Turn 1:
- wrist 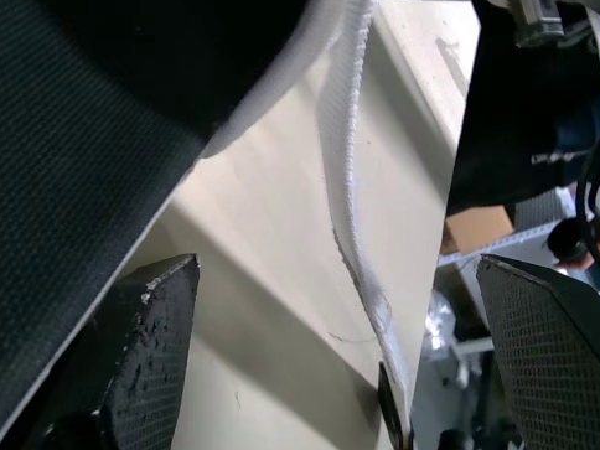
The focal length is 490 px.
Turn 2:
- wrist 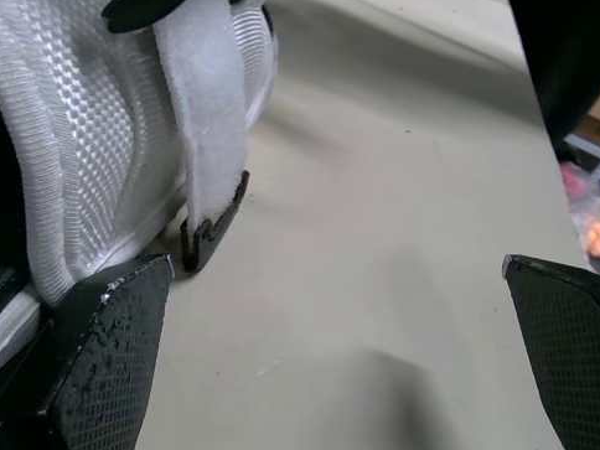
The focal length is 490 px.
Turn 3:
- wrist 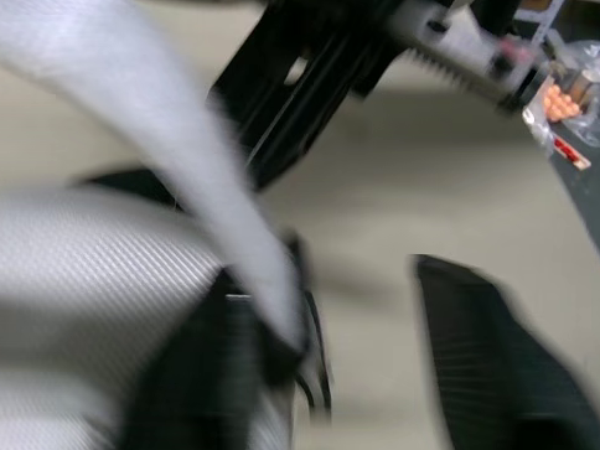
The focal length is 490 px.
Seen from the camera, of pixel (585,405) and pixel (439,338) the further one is pixel (439,338).
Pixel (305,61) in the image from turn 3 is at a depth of 5.6 in.
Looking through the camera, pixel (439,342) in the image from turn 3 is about 3.2 in away.
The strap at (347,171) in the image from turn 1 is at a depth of 3.3 in.
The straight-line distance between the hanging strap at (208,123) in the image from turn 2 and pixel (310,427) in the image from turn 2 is 2.3 in.
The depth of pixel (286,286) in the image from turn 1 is 4.8 in.
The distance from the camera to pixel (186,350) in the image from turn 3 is 2.6 in.
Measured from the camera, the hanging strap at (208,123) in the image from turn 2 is 3.6 in away.
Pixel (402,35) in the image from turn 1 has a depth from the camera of 12.1 in.
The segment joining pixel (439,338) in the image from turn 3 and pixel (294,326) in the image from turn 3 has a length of 1.0 in.
